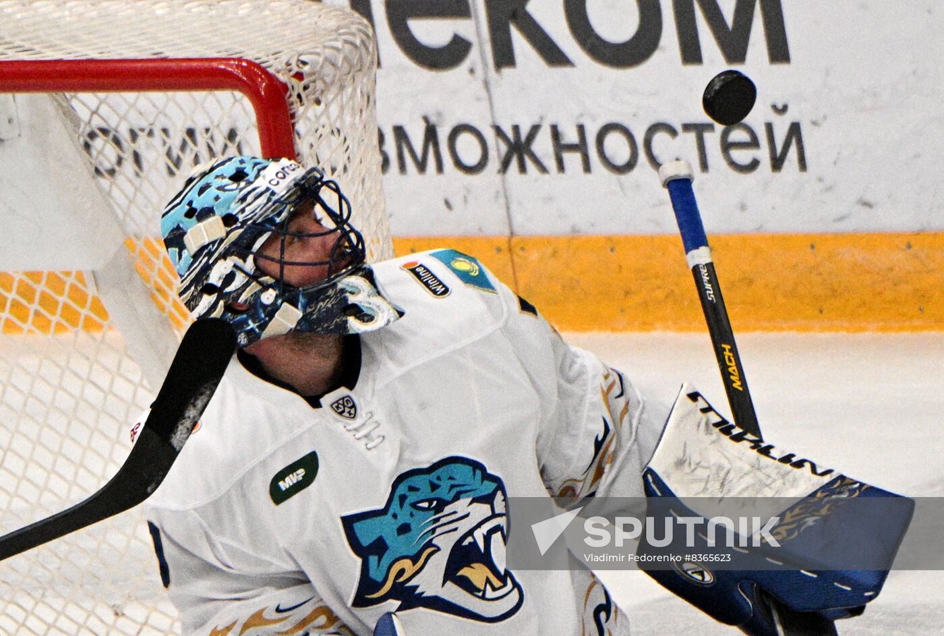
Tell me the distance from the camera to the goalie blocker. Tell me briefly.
Around 2.56 m.

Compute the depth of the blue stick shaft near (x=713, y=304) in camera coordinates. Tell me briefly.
Depth: 2.74 m.

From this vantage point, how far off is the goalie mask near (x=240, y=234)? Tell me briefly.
It's 2.43 m away.

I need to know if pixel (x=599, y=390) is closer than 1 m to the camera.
no

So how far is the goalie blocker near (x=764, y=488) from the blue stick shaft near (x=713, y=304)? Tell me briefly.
Estimated: 0.31 m.

